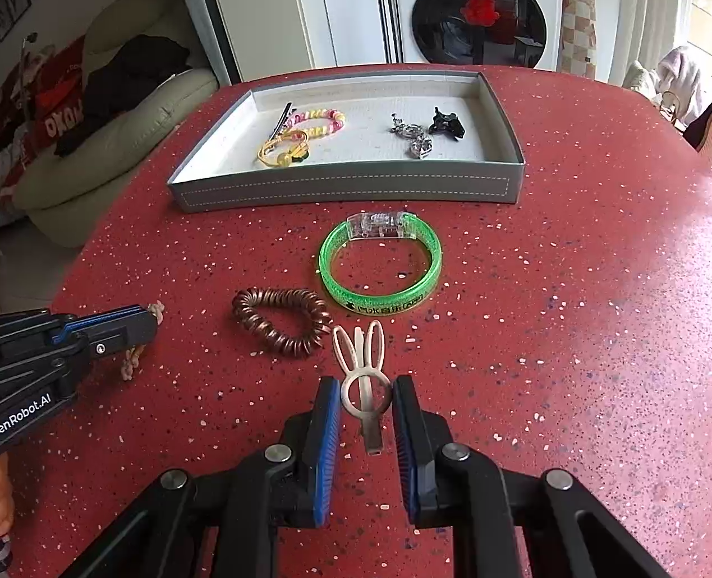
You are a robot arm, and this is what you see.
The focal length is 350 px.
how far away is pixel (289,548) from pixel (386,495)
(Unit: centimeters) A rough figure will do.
about 5 centimeters
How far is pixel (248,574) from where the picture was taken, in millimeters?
about 39 millimeters
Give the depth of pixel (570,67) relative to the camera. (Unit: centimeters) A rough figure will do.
about 96 centimeters
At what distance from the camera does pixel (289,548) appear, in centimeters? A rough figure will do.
about 13 centimeters
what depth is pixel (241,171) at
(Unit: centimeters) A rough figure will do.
about 31 centimeters
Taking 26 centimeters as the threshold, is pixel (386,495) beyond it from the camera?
no
